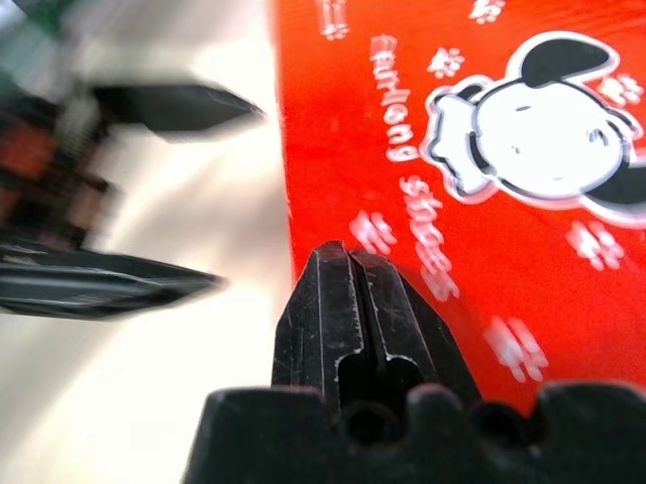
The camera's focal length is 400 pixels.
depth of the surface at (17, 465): 8 in
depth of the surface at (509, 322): 4 in
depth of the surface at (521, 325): 4 in
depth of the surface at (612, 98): 5 in
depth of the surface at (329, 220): 5 in
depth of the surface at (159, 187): 11 in
